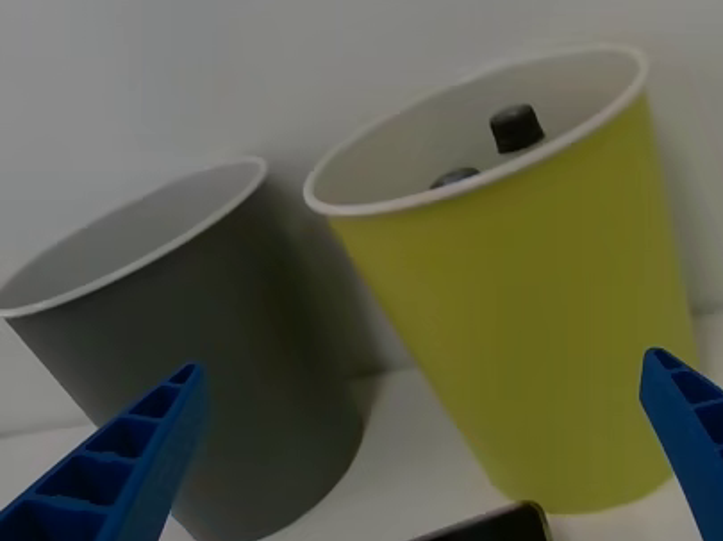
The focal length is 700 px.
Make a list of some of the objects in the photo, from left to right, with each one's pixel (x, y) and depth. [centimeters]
bottle with black cap: [515, 129], 45.7 cm
yellow bucket: [531, 291], 34.5 cm

